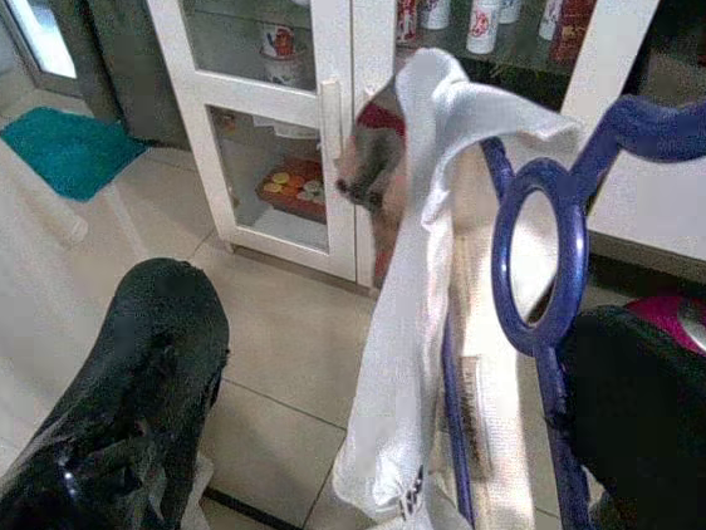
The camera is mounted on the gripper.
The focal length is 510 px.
dist point 282,236 to point 280,461 (metres): 0.494
dist point 467,422 to point 98,1 (metres): 1.276
dist point 275,526 to point 283,200 (metres): 0.708
far object point 282,236 vs point 467,422: point 282,236
viewer distance to point 275,526 (metres): 0.826
deeper of point 268,432 and point 283,200: point 283,200
